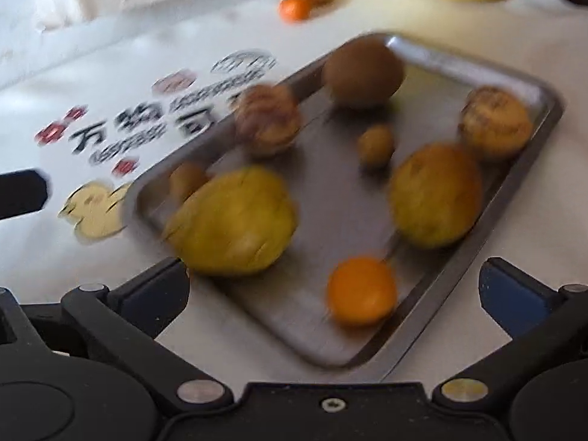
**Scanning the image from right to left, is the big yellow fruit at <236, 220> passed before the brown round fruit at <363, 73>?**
No

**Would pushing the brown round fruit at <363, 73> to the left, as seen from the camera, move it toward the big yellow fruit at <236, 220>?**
Yes

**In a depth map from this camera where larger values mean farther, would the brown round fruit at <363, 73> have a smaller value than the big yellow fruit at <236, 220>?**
No

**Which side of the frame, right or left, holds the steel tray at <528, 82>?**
Right

